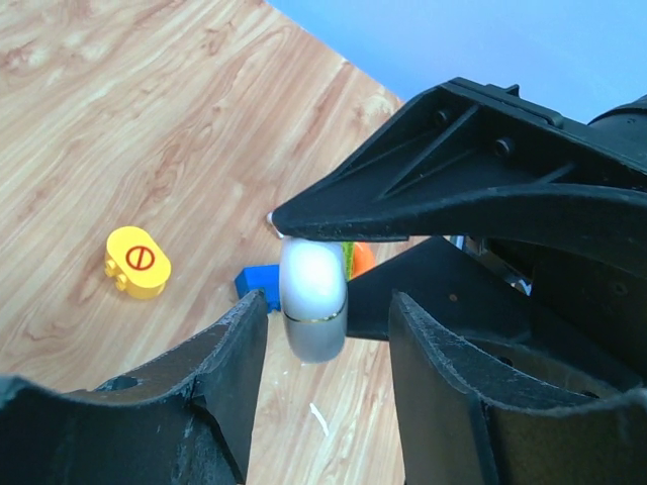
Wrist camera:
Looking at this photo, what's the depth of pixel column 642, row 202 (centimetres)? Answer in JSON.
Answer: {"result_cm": 10.0}
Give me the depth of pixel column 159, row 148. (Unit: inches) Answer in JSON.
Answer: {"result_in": 19.1}
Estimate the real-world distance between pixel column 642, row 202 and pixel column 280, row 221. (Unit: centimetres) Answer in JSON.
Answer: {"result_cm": 10.4}
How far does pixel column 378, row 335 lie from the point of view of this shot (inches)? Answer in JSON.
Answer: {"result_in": 6.8}
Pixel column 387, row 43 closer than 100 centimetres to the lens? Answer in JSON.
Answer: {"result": true}
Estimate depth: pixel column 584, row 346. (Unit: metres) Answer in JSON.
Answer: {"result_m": 0.152}
